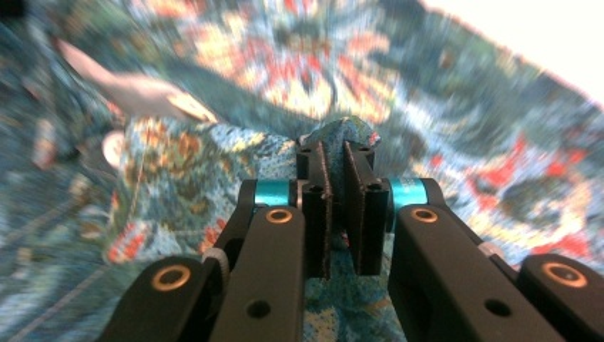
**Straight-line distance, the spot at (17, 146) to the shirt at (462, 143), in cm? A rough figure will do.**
20 centimetres

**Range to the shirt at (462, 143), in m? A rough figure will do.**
0.15 metres

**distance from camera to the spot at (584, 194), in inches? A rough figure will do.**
5 inches

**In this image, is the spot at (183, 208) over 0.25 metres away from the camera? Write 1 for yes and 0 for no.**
0

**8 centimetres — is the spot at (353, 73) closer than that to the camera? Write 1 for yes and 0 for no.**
0

